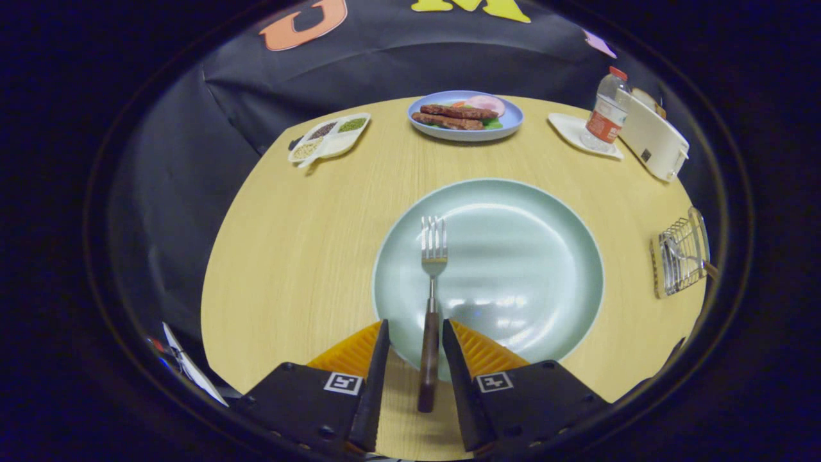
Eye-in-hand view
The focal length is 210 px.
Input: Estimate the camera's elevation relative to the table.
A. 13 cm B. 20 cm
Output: B
